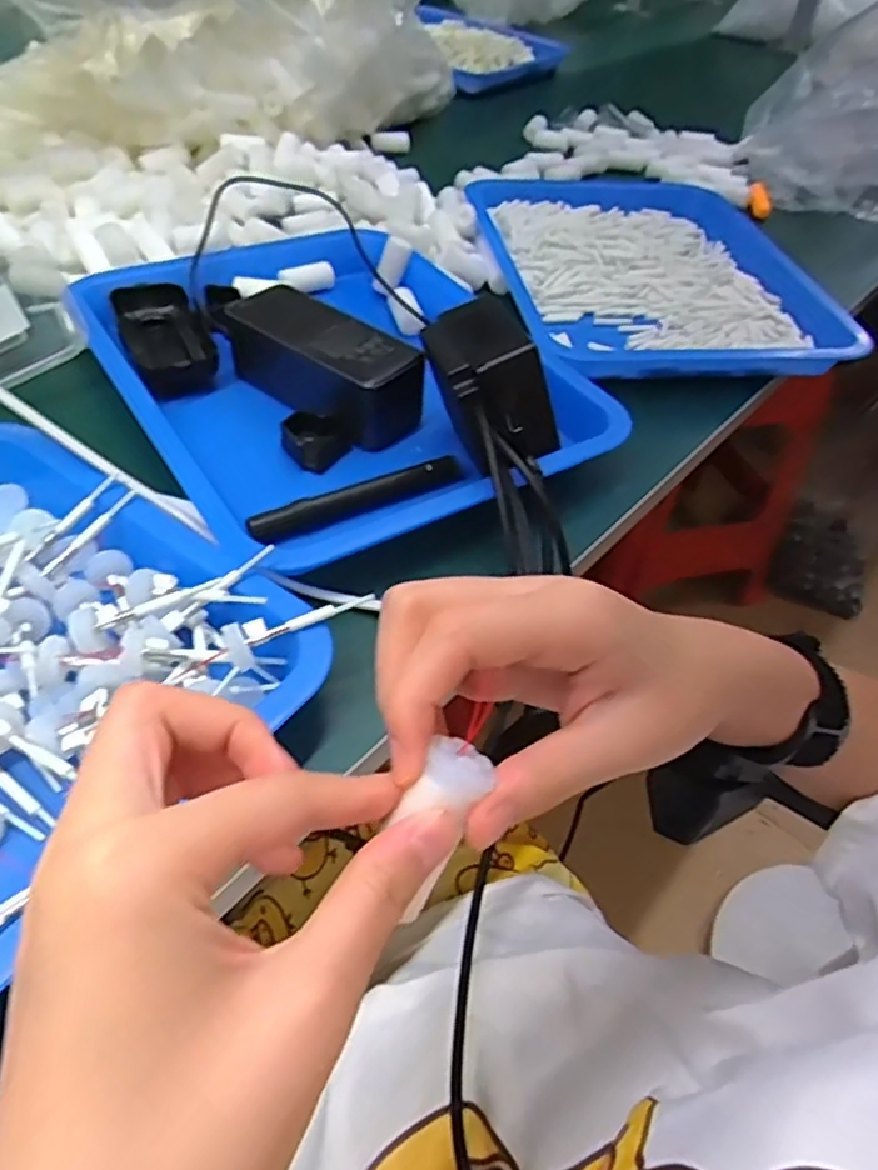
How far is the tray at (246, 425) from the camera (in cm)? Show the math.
Edge pixels: (213, 535), (598, 386)
Real span ≈ 26.3 cm
Span in pixels = √((598 - 213)² + (535 - 386)²) = 413 px
Focal length ≈ 750 px
Depth = focal length · real span / span in pixels = 750 · 26.3 / 413 = 47.8 cm
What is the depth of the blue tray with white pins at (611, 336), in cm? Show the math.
Edge pixels: (468, 188), (869, 351)
Real span ≈ 37.3 cm
Span in pixels = √((869 - 468)² + (351 - 188)²) = 433 px
Depth = focal length · real span / span in pixels = 750 · 37.3 / 433 = 64.6 cm
